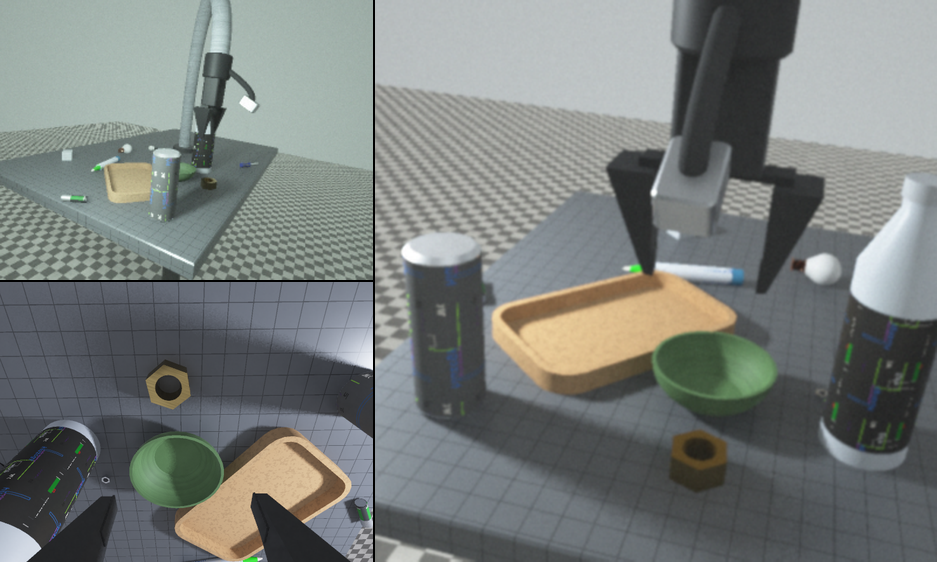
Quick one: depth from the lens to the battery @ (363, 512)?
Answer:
307 mm
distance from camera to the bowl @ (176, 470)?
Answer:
278 mm
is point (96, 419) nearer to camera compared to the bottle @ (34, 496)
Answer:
no
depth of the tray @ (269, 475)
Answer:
287 mm
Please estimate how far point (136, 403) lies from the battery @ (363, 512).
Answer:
332 mm
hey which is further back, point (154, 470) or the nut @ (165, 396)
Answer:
point (154, 470)
